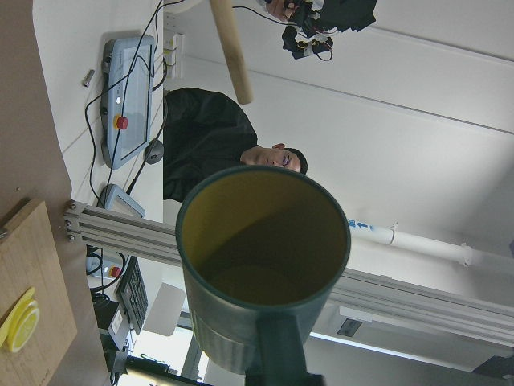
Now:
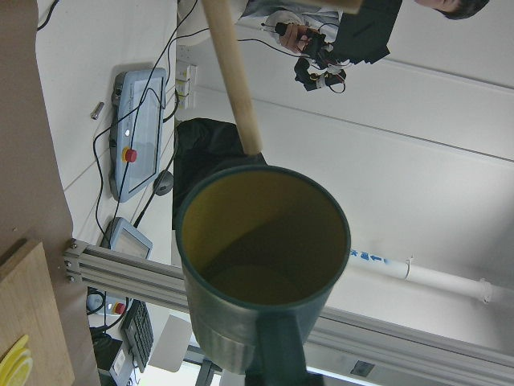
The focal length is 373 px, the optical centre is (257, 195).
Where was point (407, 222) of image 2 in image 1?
[393, 190]
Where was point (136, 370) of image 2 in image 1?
[132, 332]
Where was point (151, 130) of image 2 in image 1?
[141, 98]
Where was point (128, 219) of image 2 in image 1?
[121, 185]
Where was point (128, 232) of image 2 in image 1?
[121, 198]
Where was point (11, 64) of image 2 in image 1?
[10, 31]
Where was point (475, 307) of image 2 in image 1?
[455, 270]
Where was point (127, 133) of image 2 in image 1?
[118, 100]
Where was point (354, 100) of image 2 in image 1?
[342, 69]
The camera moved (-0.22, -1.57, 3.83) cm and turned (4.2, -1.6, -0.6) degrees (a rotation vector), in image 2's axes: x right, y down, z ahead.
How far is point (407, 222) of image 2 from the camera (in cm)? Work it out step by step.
Match in image 1: (393, 190)
Lens distortion: small
Corrected for the turn = (393, 190) rotated by (-4.2, 1.6, 0.6) degrees = (405, 219)
Disparity in y = 219 - 222 = -3 px, too small to triangulate
Depth by eye ≈ 270.0 cm
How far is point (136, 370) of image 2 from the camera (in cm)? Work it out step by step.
Match in image 1: (132, 332)
Lens distortion: small
Corrected for the turn = (132, 332) rotated by (-4.2, 1.6, 0.6) degrees = (138, 361)
Disparity in y = 361 - 370 = -9 px, too small to triangulate
Depth by eye ≈ 142.7 cm
